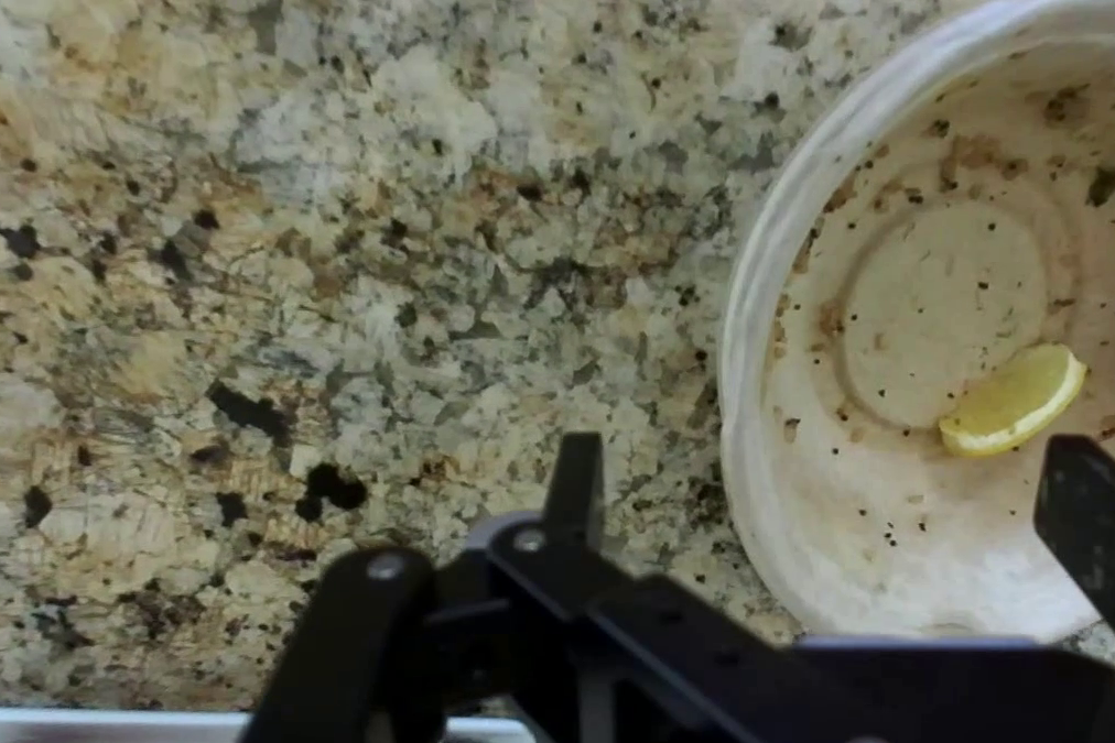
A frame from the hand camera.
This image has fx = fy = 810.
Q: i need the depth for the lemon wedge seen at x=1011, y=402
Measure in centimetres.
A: 28.9 cm
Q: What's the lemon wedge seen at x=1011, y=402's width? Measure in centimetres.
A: 2.7 cm
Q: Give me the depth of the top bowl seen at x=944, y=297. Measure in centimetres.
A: 28.0 cm
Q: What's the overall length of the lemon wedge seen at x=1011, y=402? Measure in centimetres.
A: 5.5 cm
